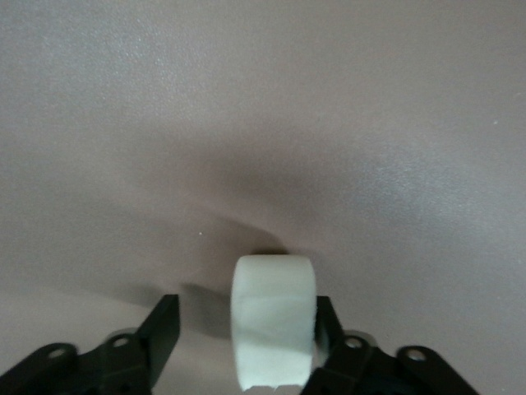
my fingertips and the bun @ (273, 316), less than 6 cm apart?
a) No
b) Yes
b
